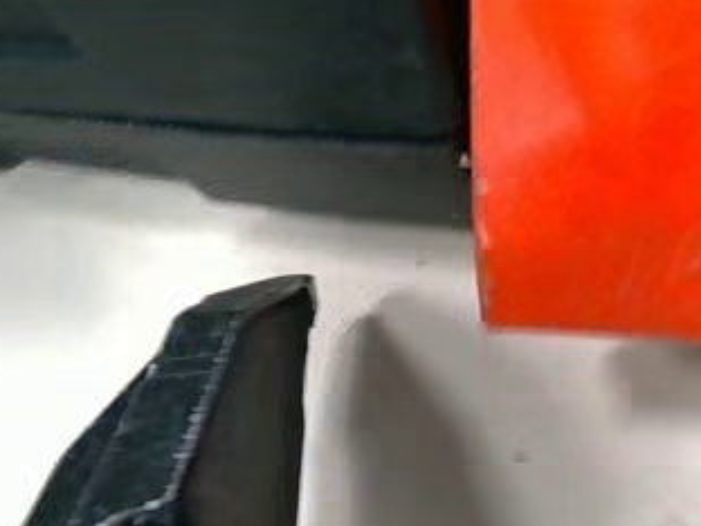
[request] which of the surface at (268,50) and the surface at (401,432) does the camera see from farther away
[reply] The surface at (401,432).
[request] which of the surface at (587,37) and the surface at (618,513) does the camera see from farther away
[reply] The surface at (618,513).
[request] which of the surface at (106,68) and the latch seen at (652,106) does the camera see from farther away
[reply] The surface at (106,68).
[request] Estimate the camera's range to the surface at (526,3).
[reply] 6.9cm.
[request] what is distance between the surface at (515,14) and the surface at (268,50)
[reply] 2.6cm.
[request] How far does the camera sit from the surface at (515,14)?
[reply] 6.9cm.
